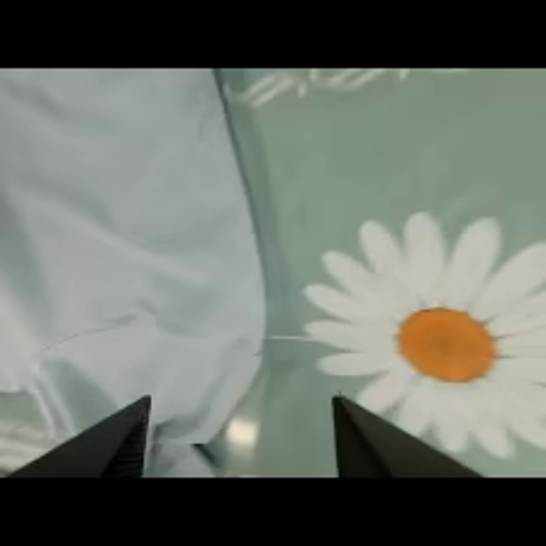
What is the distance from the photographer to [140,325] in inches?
12.44

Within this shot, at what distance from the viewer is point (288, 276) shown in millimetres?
253

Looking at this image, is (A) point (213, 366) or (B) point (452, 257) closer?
(B) point (452, 257)

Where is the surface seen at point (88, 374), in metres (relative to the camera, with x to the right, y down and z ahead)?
(-0.094, 0.044, 0.356)

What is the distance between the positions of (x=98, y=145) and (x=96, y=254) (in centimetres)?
6.4

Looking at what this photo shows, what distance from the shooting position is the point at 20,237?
12.51 inches

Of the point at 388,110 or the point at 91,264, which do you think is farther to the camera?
the point at 91,264

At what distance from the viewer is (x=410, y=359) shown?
0.812 feet

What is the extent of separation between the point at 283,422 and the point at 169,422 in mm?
76

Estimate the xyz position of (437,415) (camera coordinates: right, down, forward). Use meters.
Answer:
(0.092, 0.051, 0.257)

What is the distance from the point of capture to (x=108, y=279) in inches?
12.05

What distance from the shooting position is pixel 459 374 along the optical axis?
0.24m

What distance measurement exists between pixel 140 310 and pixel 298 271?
0.10 m

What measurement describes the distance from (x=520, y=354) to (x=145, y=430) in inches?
5.93

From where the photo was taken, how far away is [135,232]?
279 millimetres

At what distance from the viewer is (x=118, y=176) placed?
0.866 ft

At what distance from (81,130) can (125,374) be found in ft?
0.49

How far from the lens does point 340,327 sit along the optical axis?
10.04 inches

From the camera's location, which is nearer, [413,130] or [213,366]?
[413,130]

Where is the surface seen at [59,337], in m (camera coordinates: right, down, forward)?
(-0.111, 0.021, 0.350)
